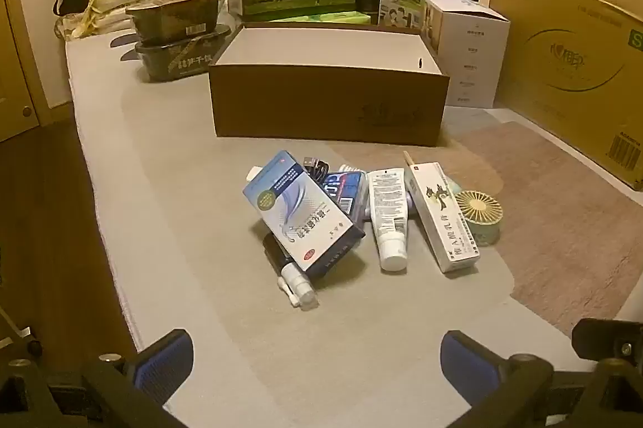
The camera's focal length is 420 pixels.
Input: Which side, left or right, should the arm veer to avoid clipping the white box at (x=468, y=48)?
Output: Left.
Input: Does the large cardboard carton at (x=590, y=64) come after or before the image centre in a right-to-left scan?
Output: Before.
Input: In a 1x2 grid whose cells are indexed by decreasing x, which cell contains the large cardboard carton at (x=590, y=64), column 1 or column 0?
Output: Column 0.
